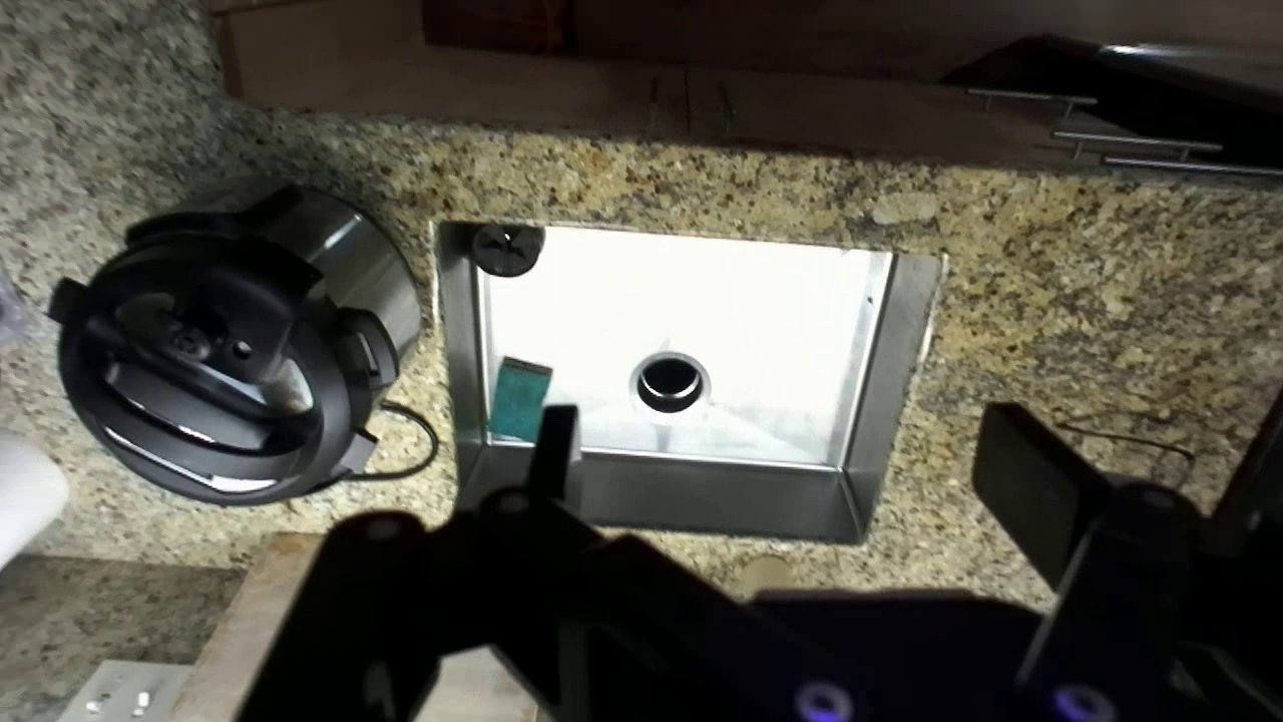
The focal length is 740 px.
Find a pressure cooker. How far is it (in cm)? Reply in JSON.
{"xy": [238, 337], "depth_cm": 51.2}
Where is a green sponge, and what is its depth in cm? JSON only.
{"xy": [523, 382], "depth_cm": 96.0}
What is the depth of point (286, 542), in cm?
93.8
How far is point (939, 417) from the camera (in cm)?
82.5
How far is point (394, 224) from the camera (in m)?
0.70
